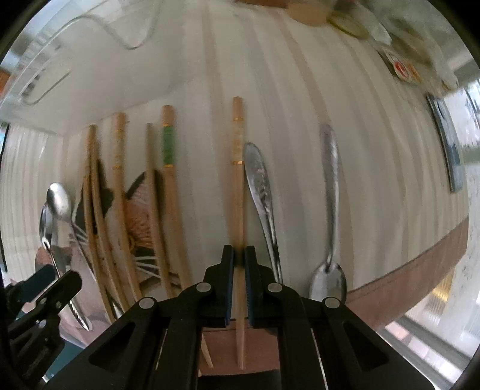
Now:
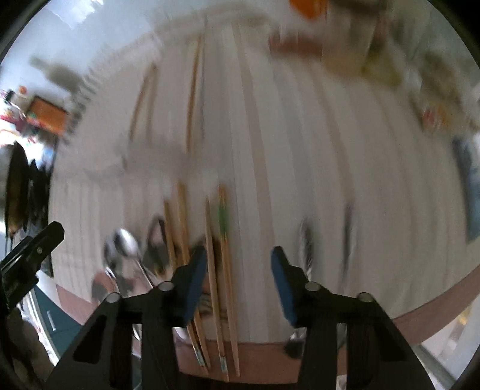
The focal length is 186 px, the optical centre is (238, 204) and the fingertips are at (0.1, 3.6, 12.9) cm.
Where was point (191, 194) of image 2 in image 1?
[132, 125]
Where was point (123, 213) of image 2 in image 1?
[59, 169]
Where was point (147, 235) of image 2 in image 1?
[81, 186]
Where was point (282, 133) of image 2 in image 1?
[240, 56]
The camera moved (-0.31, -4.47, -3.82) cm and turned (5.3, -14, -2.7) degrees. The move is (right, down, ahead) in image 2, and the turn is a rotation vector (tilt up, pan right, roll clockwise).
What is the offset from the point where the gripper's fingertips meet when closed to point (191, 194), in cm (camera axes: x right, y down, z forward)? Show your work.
Same point in image 1: (132, 125)
Lens distortion: too large to triangulate
Depth by eye ≈ 18.2 cm
Right of the camera = (x - centre x) * depth / focal length = (191 - 238) * 18.2 / 186 = -4.6 cm
Down from the camera = (y - centre y) * depth / focal length = (194 - 204) * 18.2 / 186 = -1.0 cm
From the fingertips = (right, down, depth) - fingertips = (-4.6, -1.0, 18.2) - (0.1, 3.6, 12.9) = (-4.7, -4.6, 5.3) cm
Between the fingers? no
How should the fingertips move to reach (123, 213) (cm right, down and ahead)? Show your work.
Same point in image 1: (59, 169)
Lens distortion: too large to triangulate
Depth by eye ≈ 20.4 cm
Right of the camera ≈ -14.7 cm
Down from the camera ≈ 1.2 cm
From the fingertips = (right, down, depth) - fingertips = (-14.7, 1.2, 20.4) - (0.1, 3.6, 12.9) = (-14.8, -2.4, 7.5) cm
Between the fingers? no
